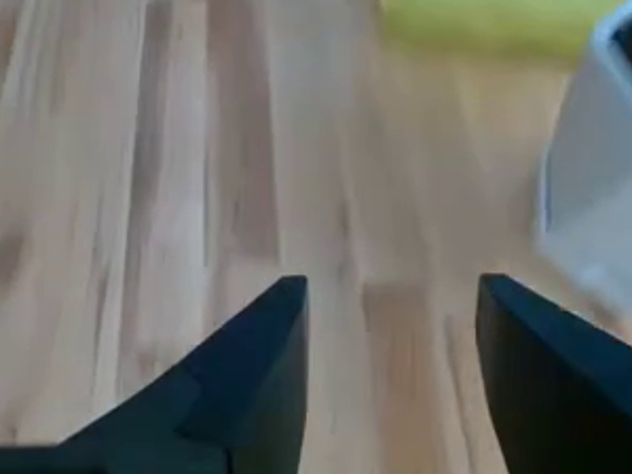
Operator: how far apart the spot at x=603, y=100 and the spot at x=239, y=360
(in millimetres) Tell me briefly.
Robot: About 301 millimetres, straight-line.
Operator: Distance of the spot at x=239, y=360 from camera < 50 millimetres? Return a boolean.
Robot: False
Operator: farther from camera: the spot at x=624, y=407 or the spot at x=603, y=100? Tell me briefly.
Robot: Looks like the spot at x=603, y=100.
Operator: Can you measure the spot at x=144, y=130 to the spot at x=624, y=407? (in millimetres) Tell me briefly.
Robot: The distance is about 415 millimetres.
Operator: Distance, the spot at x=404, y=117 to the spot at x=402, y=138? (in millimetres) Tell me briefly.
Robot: The distance is about 20 millimetres.
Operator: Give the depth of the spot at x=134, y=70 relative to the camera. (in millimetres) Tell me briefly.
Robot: Close to 473 millimetres.
